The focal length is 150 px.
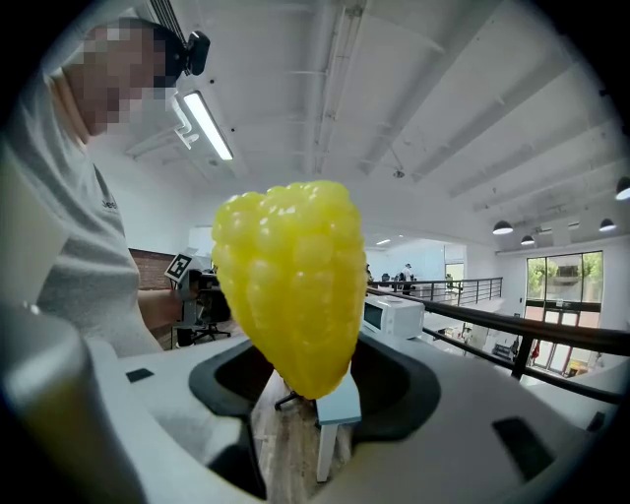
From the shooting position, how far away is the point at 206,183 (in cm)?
281.2

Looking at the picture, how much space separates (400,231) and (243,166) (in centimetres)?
381.4

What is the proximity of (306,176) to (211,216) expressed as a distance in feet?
7.431

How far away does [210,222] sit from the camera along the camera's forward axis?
2.762 metres

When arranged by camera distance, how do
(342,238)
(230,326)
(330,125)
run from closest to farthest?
(342,238), (330,125), (230,326)

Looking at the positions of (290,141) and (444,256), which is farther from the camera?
(444,256)

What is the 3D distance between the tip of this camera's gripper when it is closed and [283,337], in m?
0.057

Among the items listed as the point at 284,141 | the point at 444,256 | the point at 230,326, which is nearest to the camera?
the point at 284,141

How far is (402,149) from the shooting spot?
2403 mm

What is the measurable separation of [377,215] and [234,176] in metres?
3.382

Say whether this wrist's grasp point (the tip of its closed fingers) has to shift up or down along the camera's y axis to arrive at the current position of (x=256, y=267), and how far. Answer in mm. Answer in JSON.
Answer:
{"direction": "up", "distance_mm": 50}

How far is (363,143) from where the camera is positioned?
2.374 meters

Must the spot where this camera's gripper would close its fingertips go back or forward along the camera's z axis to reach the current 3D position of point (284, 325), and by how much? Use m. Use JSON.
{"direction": "back", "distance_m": 0.053}

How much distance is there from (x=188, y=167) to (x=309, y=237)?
3837 millimetres

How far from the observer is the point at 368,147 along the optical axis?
8.093 ft

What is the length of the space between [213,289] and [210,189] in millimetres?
3764

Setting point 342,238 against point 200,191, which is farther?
point 200,191

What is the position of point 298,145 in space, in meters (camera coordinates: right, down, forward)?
(-0.315, -2.070, 2.342)

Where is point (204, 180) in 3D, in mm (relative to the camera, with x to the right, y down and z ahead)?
(-2585, -1794, 2747)

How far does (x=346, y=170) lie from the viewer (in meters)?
3.189

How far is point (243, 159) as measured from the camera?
2438 mm

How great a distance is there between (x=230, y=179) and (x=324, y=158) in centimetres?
211.7

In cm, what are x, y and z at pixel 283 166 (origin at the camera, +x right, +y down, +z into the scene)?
(-69.4, -198.3, 290.7)

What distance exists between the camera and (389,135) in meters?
2.038

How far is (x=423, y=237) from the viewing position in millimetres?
3518

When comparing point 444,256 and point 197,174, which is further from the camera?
point 444,256

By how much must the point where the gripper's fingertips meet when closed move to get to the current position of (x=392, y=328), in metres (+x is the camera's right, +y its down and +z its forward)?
(0.496, 0.398, 0.738)
